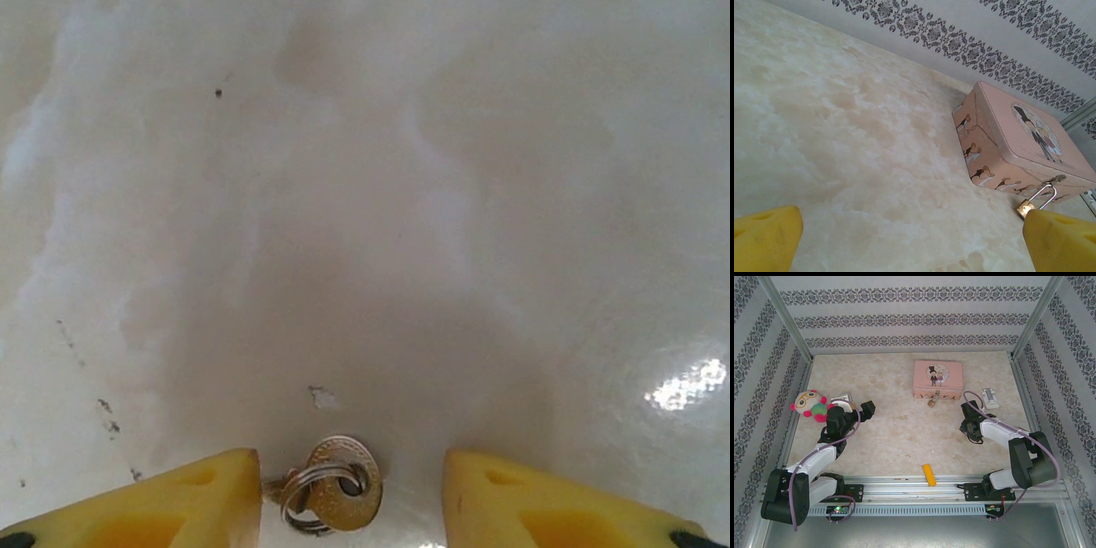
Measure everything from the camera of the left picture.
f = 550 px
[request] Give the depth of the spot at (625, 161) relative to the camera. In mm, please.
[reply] 85
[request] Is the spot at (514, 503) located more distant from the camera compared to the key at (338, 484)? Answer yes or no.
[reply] no
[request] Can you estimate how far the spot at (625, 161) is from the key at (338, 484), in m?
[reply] 0.071
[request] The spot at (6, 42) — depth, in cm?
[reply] 9.4
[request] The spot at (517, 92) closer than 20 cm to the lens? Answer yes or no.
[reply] yes
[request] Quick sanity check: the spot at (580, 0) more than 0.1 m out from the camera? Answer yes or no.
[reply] no
